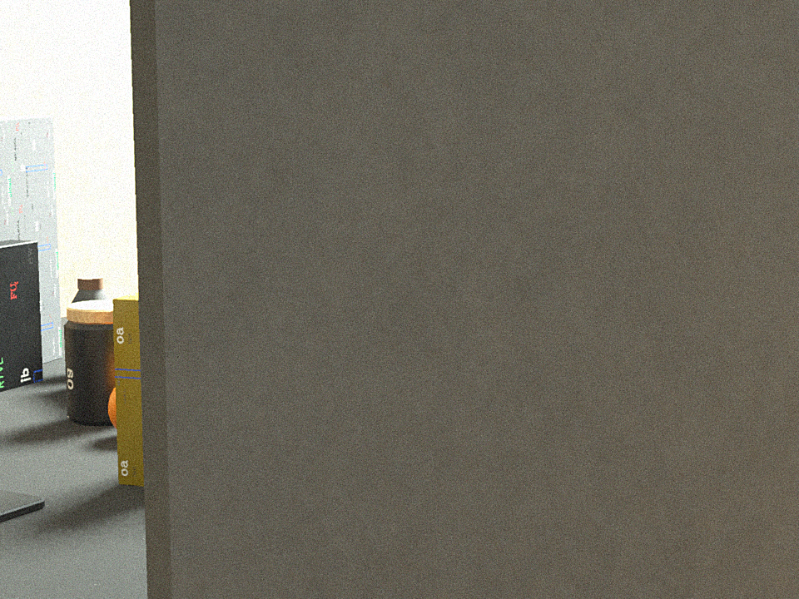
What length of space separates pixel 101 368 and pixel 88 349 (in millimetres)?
23

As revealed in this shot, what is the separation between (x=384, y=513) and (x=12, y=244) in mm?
962

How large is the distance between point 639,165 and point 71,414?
71.2cm

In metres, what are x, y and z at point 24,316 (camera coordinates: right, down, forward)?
(-0.424, 0.019, 1.996)

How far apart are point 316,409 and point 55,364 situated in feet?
3.68

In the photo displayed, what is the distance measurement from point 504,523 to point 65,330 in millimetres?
690

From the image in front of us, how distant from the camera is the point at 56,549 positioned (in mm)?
1340

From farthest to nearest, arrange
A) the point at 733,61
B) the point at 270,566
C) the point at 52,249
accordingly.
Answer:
the point at 52,249
the point at 733,61
the point at 270,566

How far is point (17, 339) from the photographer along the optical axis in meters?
1.99

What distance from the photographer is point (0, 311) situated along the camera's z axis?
1.96 meters

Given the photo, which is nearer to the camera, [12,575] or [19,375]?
[12,575]

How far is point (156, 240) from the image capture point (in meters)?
0.97

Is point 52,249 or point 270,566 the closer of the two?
point 270,566

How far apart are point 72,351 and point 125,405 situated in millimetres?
268

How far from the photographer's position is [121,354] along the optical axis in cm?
152.1

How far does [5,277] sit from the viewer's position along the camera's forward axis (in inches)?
77.25

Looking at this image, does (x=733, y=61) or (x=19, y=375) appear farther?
(x=19, y=375)

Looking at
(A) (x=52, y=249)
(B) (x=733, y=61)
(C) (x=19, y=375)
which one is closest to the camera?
(B) (x=733, y=61)

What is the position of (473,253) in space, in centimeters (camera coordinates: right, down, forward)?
(5.0, -3.1, 119.1)

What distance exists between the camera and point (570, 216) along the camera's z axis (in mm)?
1281

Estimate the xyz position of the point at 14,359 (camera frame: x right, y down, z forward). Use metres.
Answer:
(-0.432, 0.068, 1.984)

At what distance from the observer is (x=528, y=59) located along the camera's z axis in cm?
122.3

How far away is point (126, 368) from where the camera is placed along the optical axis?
1521 millimetres
